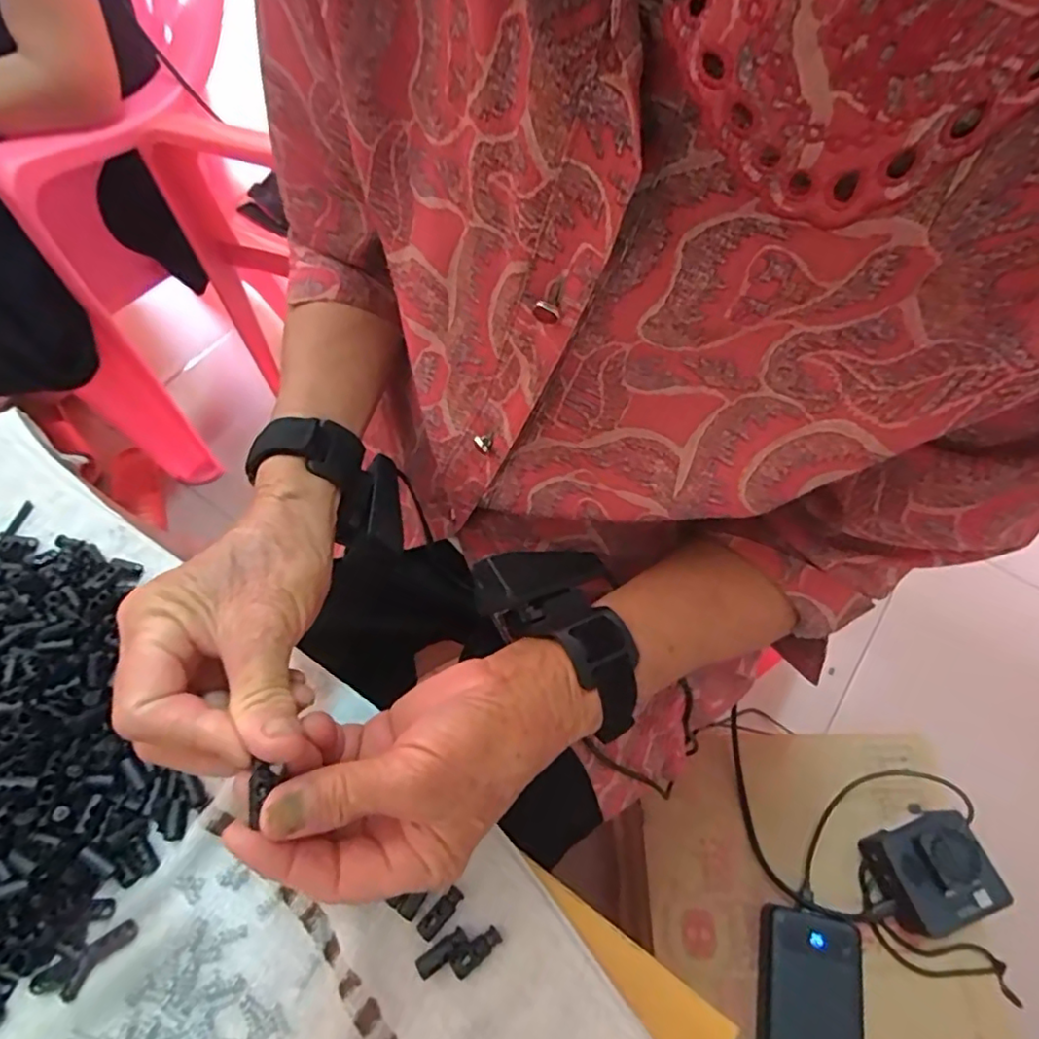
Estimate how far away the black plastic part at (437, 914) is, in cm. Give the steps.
Edges: (459, 890), (421, 936)
True size ≈ 2.8 cm
Apparent size = sqrt((459 - 421)^2 + (936 - 890)^2) = 60 px
Focal length ≈ 610 px
Distance = focal length * true size / apparent size = 610 * 2.8 / 60 = 28.5 cm
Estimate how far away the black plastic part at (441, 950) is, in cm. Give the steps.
Edges: (418, 973), (465, 933)
True size ≈ 2.8 cm
Apparent size = sqrt((465 - 418)^2 + (973 - 933)^2) = 62 px
Distance = focal length * true size / apparent size = 610 * 2.8 / 62 = 27.5 cm
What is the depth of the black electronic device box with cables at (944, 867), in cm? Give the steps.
Edges: (902, 824), (965, 927)
True size ≈ 10.1 cm
Apparent size = sqrt((965 - 902)^2 + (927 - 824)^2) = 121 px
Distance = focal length * true size / apparent size = 610 * 10.1 / 121 = 50.9 cm
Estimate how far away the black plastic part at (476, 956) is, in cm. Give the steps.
Edges: (497, 929), (454, 973)
True size ≈ 2.8 cm
Apparent size = sqrt((497 - 454)^2 + (973 - 929)^2) = 62 px
Distance = focal length * true size / apparent size = 610 * 2.8 / 62 = 27.5 cm
